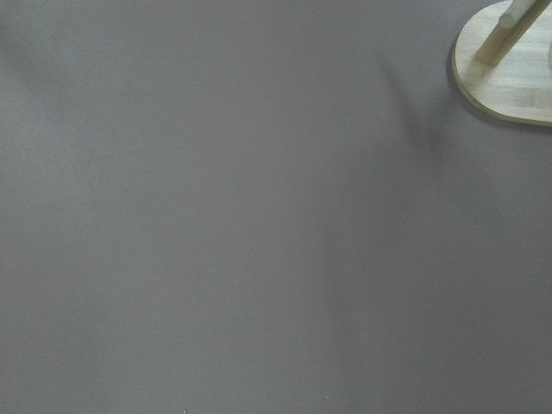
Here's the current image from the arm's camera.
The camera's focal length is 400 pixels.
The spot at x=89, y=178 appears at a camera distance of 0.420 m.
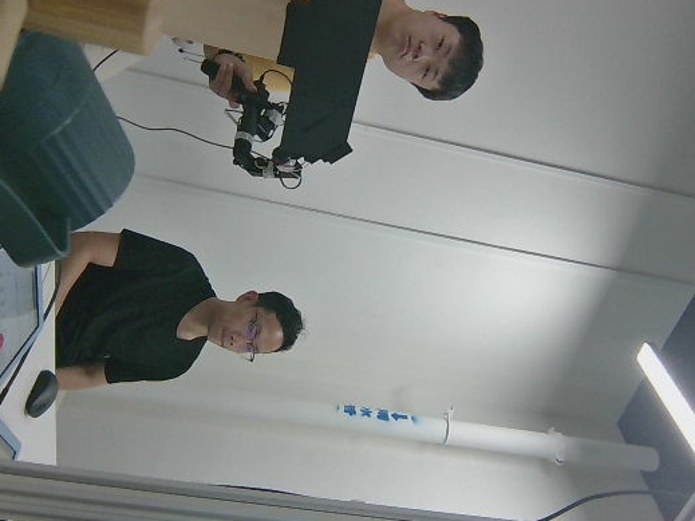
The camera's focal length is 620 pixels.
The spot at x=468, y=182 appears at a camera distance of 2.656 m.
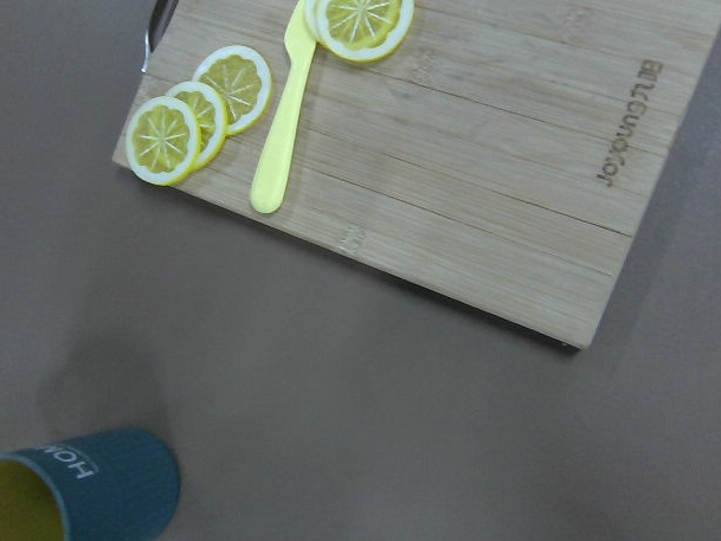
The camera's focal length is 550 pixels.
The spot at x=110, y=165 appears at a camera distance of 0.397 m.
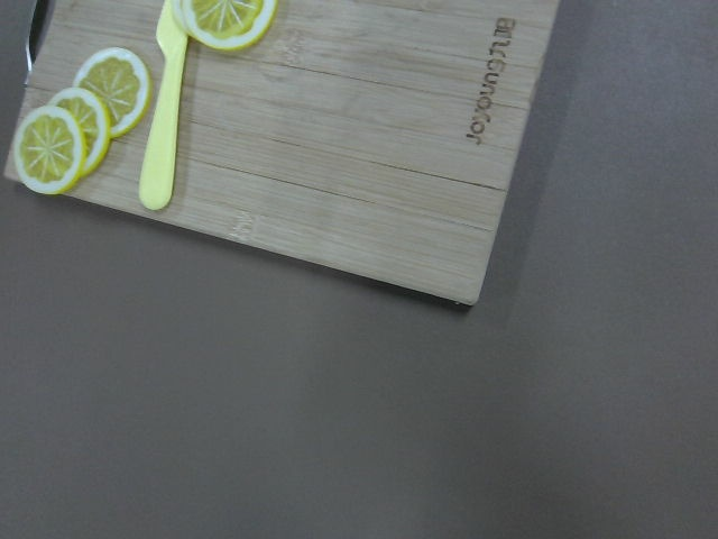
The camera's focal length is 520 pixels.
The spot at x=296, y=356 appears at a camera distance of 0.314 m.
